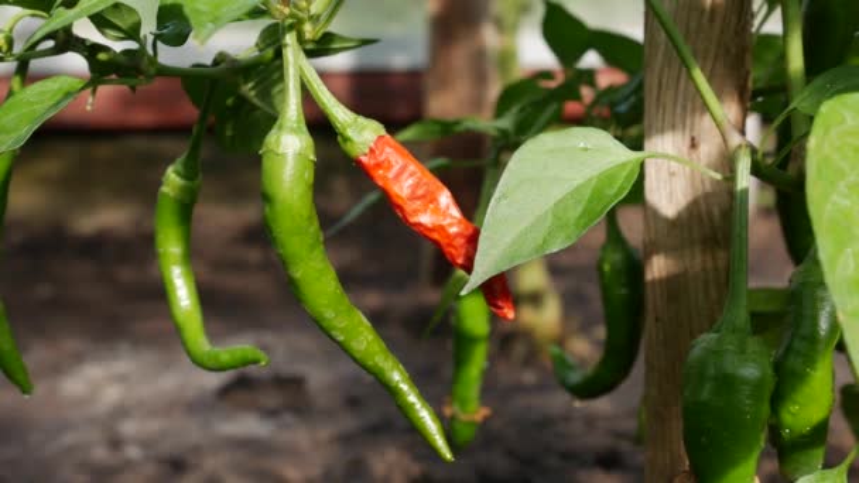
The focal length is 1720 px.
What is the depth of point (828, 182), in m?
0.429
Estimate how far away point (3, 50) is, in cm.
53.4
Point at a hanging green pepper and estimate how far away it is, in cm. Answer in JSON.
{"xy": [312, 257], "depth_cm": 53.3}
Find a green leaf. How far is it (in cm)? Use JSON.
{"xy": [553, 197], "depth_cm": 48.0}
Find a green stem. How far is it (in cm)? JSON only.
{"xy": [739, 247], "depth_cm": 49.7}
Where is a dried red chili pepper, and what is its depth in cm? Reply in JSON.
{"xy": [409, 189], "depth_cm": 56.5}
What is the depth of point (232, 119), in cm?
62.7
